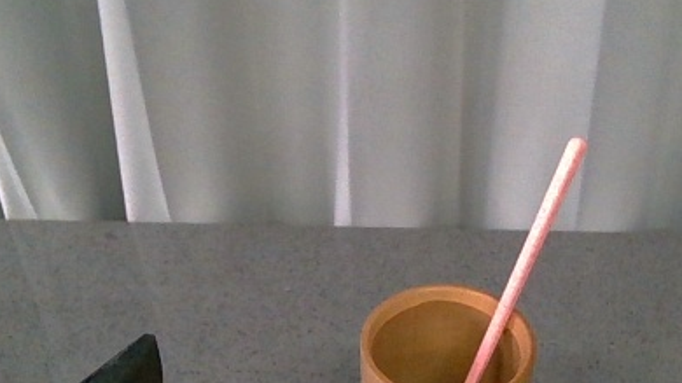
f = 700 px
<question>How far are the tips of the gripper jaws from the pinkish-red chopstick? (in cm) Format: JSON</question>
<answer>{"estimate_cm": 22.6}</answer>
